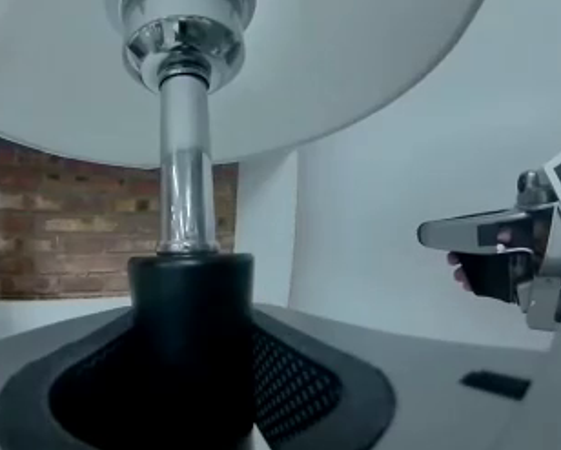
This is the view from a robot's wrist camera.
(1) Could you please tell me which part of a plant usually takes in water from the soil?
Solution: The roots usually take in water from the soil.
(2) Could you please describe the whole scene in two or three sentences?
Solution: A shiny metal stem rises from a black cylinder towards the underside of a pale, rounded surface, with a dark base and mesh-like areas below. Behind it are a brick wall on the left and plain pale walls. On the right, a grey and black device reaches into view, with a few fingertips beside it.
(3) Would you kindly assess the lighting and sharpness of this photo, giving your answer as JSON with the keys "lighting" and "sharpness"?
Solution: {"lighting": "fairly even, with a cool tint and deep shadows in the black areas", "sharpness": "somewhat soft, with limited fine detail"}
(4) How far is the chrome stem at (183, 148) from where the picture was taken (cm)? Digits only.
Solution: 8.2
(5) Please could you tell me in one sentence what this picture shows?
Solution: The picture shows a close, low view of a shiny metal post in a black cylinder beneath a pale, rounded surface, with part of a grey and black device on the right.
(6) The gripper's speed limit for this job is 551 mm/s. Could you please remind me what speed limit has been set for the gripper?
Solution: The gripper's speed limit is 551 mm/s.
